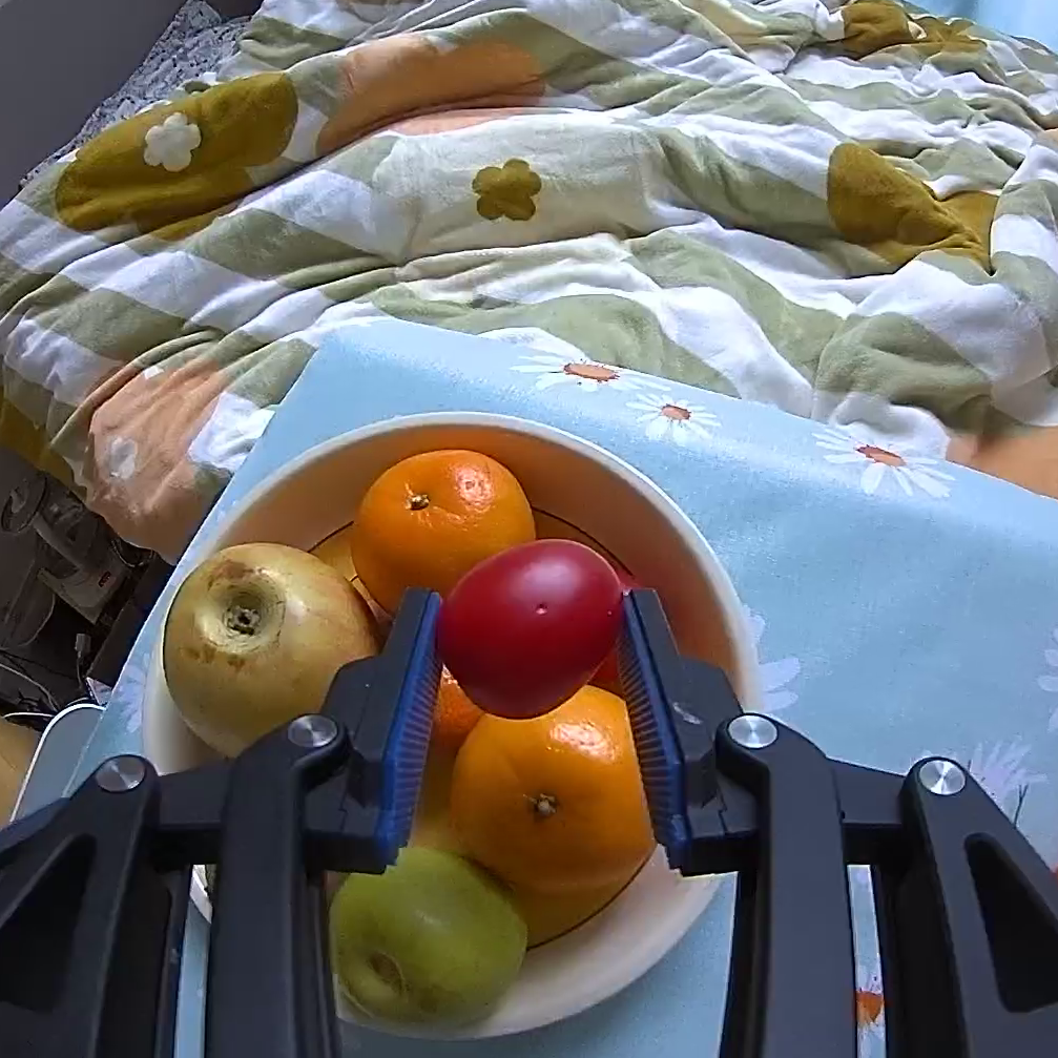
Q1. To push the yellow apple aside, should the gripper travel along the right or left part of the frame?
A1. left

Q2. A tool is carried from the yellow apple straight over to the red tomato at 530,626. Does it head right or left in the picture?
A2. right

Q3. Moving straight from the camera at a steady speed, which of the red tomato at 530,626 or the yellow apple would be reached sooner?
A3. the red tomato

Q4. Which border of the frame, left or right, lies nearest the cream bowl at 272,503?
A4. left

